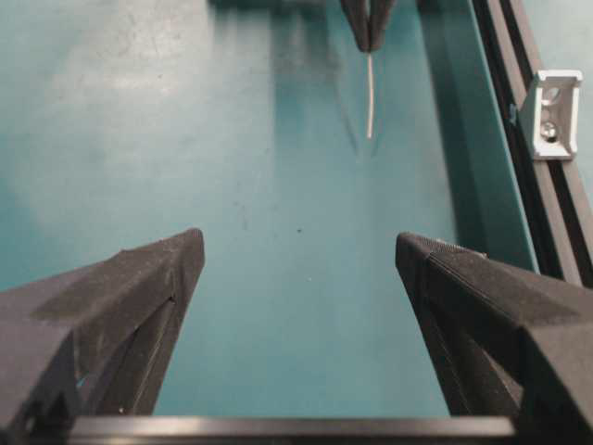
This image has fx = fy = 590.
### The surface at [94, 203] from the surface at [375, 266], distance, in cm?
13.9 centimetres.

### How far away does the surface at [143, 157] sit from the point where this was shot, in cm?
30.4 centimetres.

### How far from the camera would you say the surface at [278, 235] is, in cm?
27.7 centimetres.

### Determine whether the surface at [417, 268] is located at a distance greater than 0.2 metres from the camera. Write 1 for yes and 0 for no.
0

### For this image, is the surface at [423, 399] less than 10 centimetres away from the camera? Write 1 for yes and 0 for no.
0

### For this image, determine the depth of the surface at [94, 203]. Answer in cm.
28.8 centimetres.

